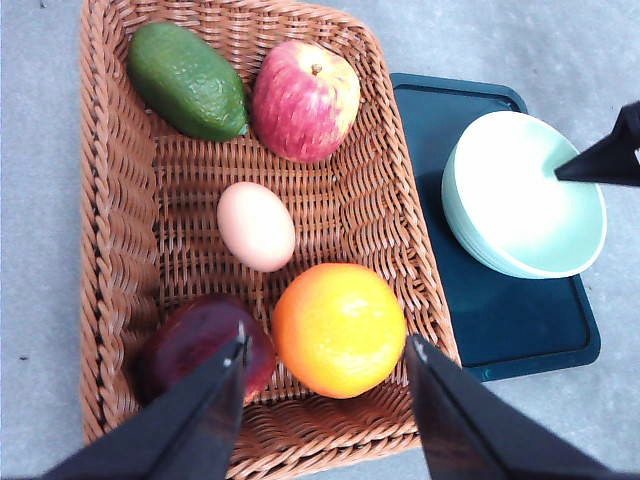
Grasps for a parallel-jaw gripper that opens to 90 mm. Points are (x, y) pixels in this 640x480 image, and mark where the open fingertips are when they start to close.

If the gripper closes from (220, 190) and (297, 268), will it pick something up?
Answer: Yes

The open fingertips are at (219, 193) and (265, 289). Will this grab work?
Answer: Yes

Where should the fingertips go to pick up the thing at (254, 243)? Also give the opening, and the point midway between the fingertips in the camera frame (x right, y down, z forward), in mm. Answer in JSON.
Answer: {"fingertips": [[204, 279], [292, 199]], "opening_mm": 83, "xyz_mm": [-53, -2, 297]}

